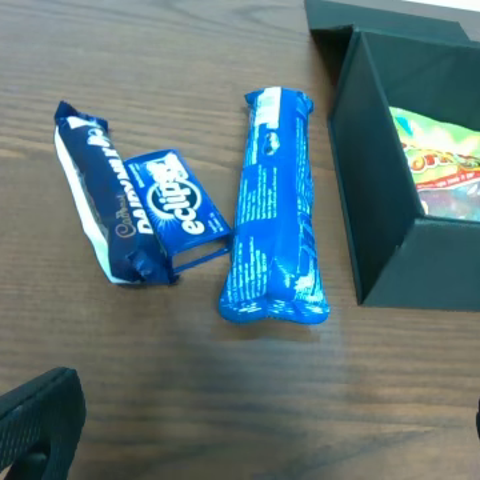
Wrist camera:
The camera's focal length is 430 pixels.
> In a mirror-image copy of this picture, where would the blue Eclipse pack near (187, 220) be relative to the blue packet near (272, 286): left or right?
right
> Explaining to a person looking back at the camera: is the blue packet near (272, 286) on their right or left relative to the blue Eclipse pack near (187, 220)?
left
